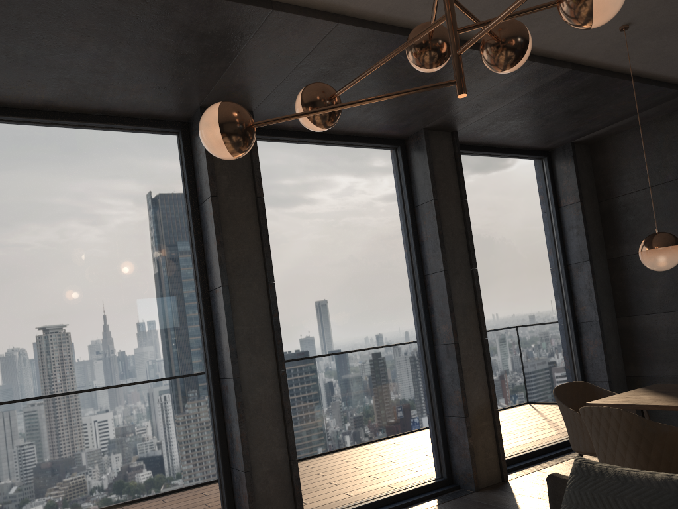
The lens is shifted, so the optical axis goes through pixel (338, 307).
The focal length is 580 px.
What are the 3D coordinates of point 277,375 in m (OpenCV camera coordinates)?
(-0.42, 0.46, 3.96)

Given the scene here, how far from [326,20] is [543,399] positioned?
4093mm

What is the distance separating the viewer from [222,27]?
2.97 meters

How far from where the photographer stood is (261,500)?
3.81m

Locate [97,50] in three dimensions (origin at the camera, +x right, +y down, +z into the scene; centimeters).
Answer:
(-125, -133, 302)

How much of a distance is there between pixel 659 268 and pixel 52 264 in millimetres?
3683

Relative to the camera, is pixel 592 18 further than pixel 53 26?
No

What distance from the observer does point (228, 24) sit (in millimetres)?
2946

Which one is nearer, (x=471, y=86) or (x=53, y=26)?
(x=53, y=26)

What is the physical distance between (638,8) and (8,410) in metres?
4.36

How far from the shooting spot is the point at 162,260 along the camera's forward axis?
3.92m

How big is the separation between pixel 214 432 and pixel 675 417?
4.33 metres

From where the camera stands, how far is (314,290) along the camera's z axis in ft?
14.7

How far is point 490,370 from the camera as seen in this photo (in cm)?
494

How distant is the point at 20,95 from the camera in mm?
3398

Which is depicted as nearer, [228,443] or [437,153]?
[228,443]

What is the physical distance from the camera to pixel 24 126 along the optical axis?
141 inches

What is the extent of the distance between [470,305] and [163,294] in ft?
8.23

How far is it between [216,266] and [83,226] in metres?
0.85

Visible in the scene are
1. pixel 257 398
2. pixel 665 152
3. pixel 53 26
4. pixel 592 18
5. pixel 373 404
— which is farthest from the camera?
pixel 665 152

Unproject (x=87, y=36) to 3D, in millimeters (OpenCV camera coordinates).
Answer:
(-1243, -1341, 2885)

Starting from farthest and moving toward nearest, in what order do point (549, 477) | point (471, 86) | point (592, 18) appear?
point (471, 86), point (549, 477), point (592, 18)

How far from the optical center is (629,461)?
9.77 feet
